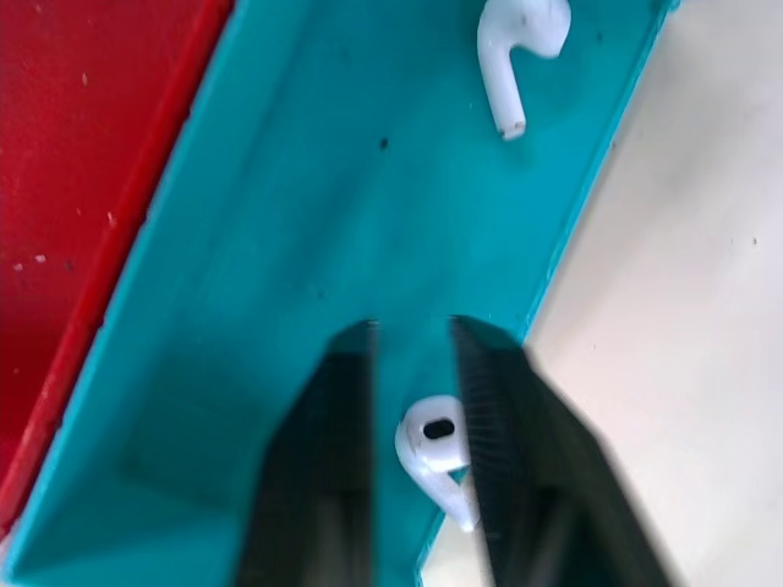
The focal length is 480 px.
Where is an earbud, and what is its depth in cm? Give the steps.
Position in the image: (431, 439)
Opposite edges: (425, 399), (440, 508)
Apparent size = sqrt((440 - 425)^2 + (508 - 399)^2) = 110 px
True size: about 2.6 cm
Distance from the camera = focal length * true size / apparent size = 480 * 2.6 / 110 = 11.3 cm
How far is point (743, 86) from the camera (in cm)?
13.5
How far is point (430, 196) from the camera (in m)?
0.12
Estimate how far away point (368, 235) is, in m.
0.12
